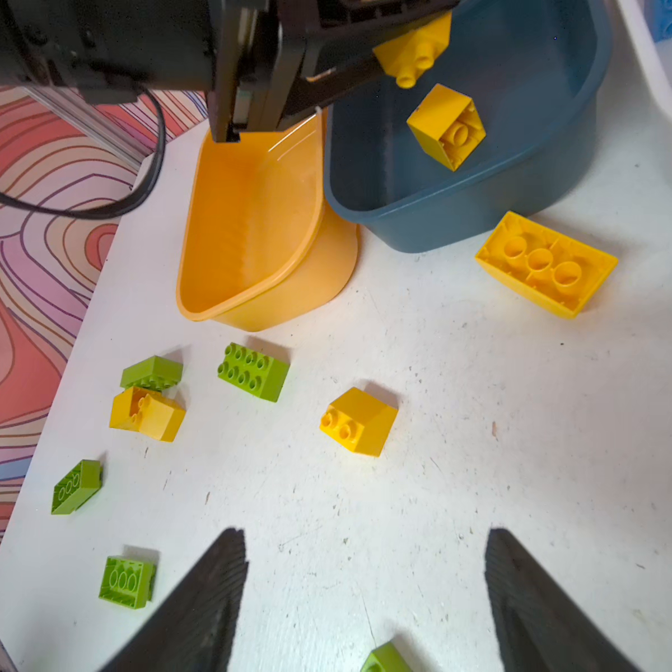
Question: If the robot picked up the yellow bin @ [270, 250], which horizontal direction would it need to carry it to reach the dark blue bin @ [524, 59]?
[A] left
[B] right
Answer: B

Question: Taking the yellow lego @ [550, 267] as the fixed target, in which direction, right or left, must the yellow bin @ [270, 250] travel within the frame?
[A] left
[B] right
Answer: B

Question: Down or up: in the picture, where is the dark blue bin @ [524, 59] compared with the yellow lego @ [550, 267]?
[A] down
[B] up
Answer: B

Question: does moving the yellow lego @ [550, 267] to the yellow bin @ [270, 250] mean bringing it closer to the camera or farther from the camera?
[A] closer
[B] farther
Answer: B

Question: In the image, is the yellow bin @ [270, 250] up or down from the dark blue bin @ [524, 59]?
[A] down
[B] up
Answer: A

